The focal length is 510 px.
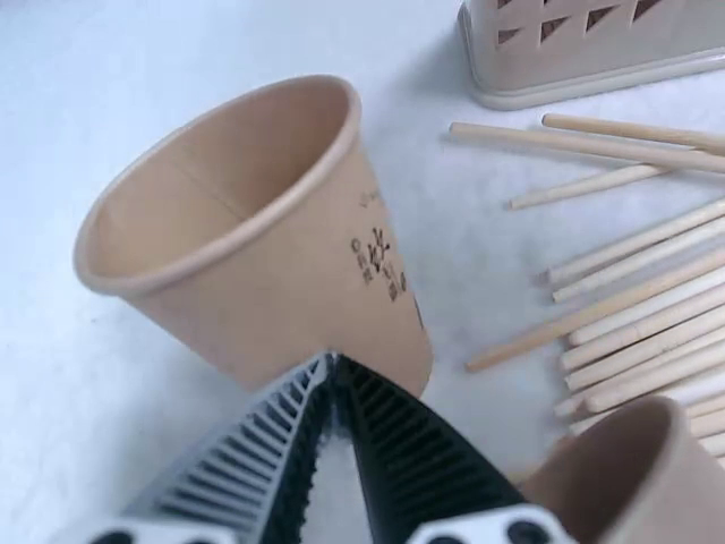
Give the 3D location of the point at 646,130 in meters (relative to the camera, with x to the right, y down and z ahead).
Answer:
(0.096, -0.044, 0.169)

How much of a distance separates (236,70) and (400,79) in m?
0.073

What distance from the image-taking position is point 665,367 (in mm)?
146

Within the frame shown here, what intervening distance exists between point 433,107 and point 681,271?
9.8 cm

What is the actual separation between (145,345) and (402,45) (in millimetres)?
149

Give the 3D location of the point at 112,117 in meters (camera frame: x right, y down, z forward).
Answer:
(-0.106, -0.066, 0.229)

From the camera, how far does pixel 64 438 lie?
0.585 ft

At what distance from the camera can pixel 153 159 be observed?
0.141m

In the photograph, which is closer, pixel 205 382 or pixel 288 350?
pixel 288 350

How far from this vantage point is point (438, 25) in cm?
20.3

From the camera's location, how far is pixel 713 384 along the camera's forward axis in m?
0.143

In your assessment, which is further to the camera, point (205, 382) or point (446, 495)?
point (205, 382)

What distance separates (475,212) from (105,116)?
16.9 cm

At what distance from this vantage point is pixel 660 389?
0.477 ft

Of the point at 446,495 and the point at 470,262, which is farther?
the point at 470,262

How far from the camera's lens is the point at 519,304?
161mm

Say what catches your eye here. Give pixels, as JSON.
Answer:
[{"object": "upright cup", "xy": [239, 227]}]

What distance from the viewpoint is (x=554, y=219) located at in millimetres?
167
